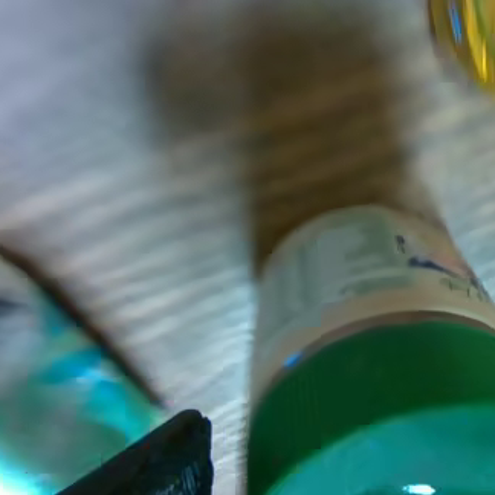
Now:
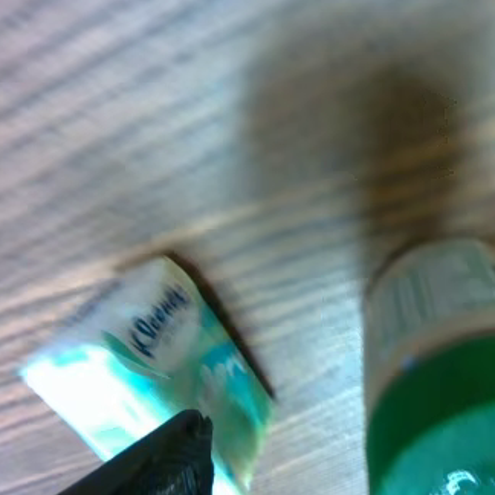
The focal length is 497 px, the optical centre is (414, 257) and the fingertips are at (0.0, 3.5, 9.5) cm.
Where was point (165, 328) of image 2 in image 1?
out of view
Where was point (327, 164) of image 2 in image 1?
[190, 123]
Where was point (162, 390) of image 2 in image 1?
out of view
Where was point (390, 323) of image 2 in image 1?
[272, 312]
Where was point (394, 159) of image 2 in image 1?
[274, 115]
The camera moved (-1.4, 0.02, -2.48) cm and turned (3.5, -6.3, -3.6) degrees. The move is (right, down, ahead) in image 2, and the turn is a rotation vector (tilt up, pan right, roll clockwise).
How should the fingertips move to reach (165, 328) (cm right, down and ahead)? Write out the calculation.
In image 1: out of view, so can't triangulate
Depth ~ 14.2 cm
Right of the camera = (x - centre x) * depth / focal length = (165 - 414) * 14.2 / 497 = -7.1 cm
Down from the camera = (y - centre y) * depth / focal length = (328 - 257) * 14.2 / 497 = 2.0 cm
From the fingertips = (right, down, depth) - fingertips = (-7.1, 2.0, 14.2) - (0.0, 3.5, 9.5) = (-7.1, -1.5, 4.7) cm
Between the fingers? no
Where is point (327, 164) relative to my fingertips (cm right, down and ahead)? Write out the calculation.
In image 1: (190, 123)
Lens distortion: small
Without the rotation = (190, 123) rotated by (-3.5, 6.3, 3.6) degrees = (263, 148)
Parallax in x = 263 - 327 = -64 px
Pixels from centre = 263 - 414 = -151 px
Depth = (focal length * move right - pixels from centre * move ahead) / parallax = (497 * (-1.4) - (-151) * (-2.48)) / (-64) = (-695.8 - 374.48) / (-64) = -1070.28 / (-64) = 16.7 cm
Right of the camera = (x - centre x) * depth / focal length = (327 - 414) * 16.7 / 497 = -2.9 cm
Down from the camera = (y - centre y) * depth / focal length = (164 - 257) * 16.7 / 497 = -3.1 cm
From the fingertips = (right, down, depth) - fingertips = (-2.9, -3.1, 16.7) - (0.0, 3.5, 9.5) = (-2.9, -6.6, 7.2) cm
Between the fingers? no
